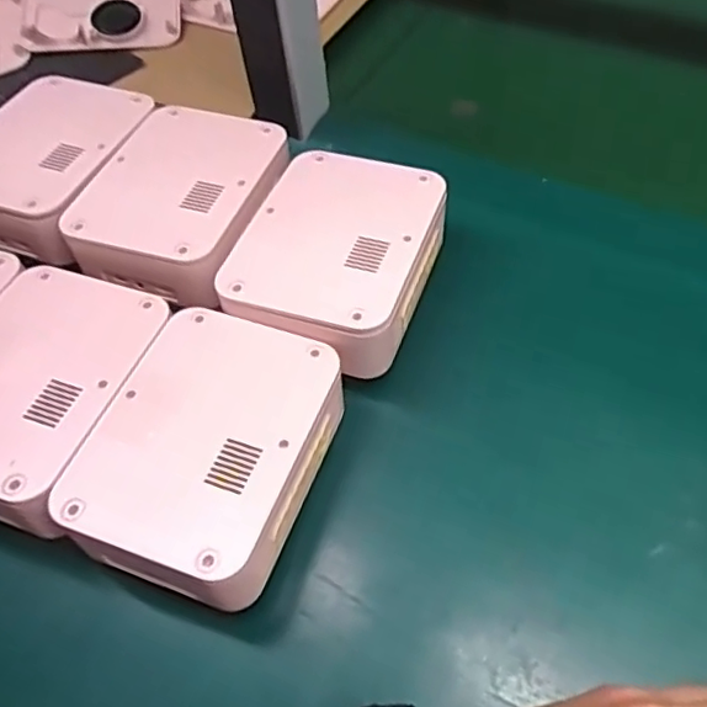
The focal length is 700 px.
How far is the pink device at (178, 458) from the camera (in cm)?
34.4
